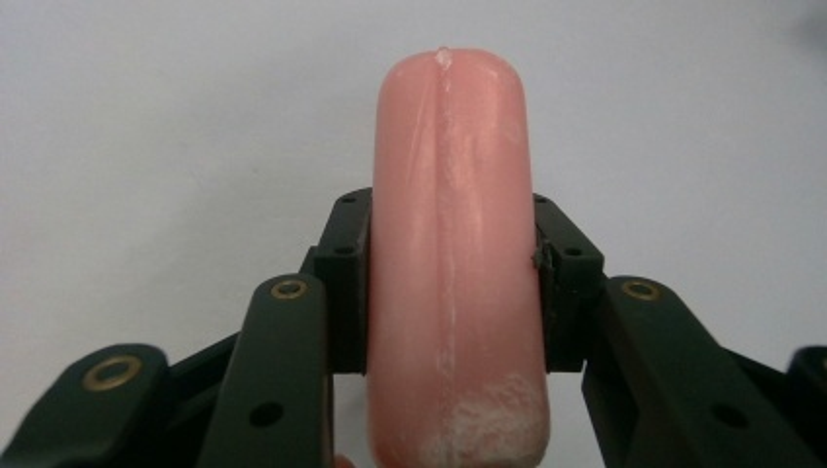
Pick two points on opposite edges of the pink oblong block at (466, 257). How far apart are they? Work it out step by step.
Real size ~ 3.2 cm
Opposite edges: (371, 261), (531, 255)
Size in pixels = sqrt((531 - 371)**2 + (261 - 255)**2) = 160 px
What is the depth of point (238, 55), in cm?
16.9
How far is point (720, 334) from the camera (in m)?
0.155
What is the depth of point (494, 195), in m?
0.084
